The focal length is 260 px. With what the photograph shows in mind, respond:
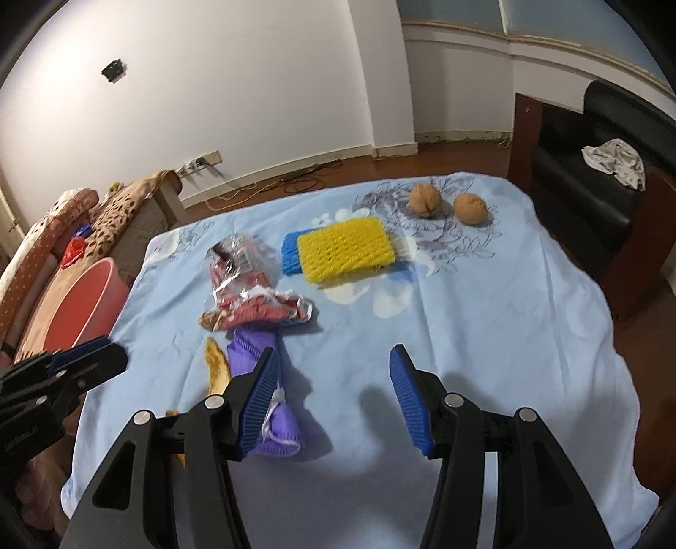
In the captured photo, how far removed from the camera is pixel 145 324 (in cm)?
23.7

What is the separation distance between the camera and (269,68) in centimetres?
109.0

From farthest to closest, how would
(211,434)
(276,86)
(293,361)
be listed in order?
(276,86), (293,361), (211,434)

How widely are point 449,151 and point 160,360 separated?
1.928 m

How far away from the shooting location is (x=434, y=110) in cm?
146.3

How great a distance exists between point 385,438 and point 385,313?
0.094m

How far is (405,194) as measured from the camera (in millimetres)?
281

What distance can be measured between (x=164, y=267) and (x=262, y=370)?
11.52 inches

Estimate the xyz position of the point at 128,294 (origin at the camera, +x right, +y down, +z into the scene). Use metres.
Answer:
(-0.279, 0.011, 0.269)

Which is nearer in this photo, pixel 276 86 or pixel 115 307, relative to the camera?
pixel 115 307

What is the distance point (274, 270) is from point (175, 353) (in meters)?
0.129

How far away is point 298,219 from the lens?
295 millimetres

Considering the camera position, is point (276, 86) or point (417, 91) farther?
point (417, 91)

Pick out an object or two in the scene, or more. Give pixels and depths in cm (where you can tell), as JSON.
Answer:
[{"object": "red snack bag", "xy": [257, 312], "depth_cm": 18.6}, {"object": "clear packet", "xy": [240, 262]}]

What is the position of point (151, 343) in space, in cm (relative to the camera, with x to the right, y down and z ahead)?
(-19.4, 6.0, 21.9)

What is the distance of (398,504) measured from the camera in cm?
10.6

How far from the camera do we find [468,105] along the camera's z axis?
1.422 meters

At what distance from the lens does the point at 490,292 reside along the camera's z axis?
0.609 ft
